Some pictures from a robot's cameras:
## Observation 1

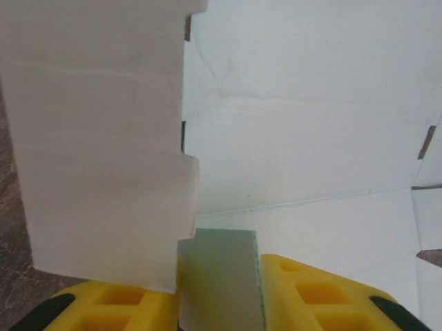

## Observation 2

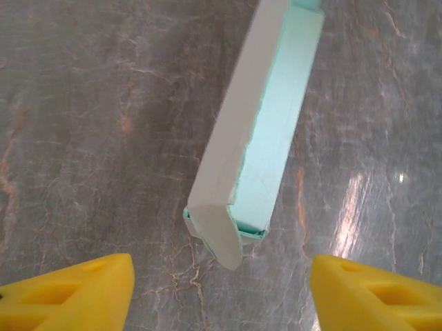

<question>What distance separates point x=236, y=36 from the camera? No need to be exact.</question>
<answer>0.29 metres.</answer>
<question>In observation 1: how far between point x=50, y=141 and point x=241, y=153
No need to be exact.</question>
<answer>0.12 metres.</answer>
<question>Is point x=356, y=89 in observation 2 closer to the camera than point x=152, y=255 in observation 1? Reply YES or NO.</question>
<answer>NO.</answer>
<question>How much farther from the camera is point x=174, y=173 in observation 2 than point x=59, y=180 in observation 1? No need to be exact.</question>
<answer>0.18 metres.</answer>
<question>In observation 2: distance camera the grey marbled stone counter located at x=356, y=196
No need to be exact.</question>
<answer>0.25 metres.</answer>
